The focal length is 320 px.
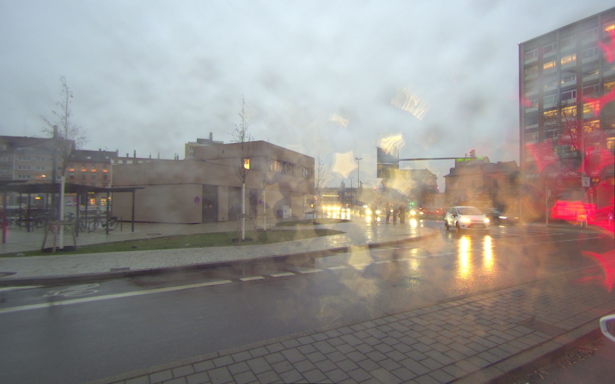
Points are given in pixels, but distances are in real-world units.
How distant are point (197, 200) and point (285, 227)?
7.80 meters

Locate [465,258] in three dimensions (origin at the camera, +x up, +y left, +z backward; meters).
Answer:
(-3.47, -8.75, -17.73)

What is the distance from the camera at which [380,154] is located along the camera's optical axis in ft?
85.7

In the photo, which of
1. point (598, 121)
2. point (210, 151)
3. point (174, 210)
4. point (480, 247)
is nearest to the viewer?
point (598, 121)

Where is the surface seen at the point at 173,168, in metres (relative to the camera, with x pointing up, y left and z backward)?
(1.84, 10.25, -23.64)

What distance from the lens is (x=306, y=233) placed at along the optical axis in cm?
1560

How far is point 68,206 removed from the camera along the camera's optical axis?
76.3 feet

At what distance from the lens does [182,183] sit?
2319cm

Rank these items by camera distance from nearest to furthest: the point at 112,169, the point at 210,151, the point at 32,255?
the point at 32,255 → the point at 112,169 → the point at 210,151

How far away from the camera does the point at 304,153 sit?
40.3 metres

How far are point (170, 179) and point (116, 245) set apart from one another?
12.8 metres

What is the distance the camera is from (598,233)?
2339 cm

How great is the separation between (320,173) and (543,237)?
18589 mm

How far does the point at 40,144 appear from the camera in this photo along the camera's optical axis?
10.9 metres

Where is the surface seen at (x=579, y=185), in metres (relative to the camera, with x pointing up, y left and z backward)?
(0.68, -21.75, -25.44)

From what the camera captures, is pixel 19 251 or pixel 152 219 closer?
pixel 19 251

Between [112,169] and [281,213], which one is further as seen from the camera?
[281,213]

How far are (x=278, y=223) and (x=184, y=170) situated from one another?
781 centimetres

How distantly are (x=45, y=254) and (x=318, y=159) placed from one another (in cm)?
1945

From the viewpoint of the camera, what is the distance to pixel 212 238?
46.6 feet

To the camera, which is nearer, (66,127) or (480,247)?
(66,127)

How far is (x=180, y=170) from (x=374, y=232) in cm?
1554

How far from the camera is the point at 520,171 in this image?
72.9 meters
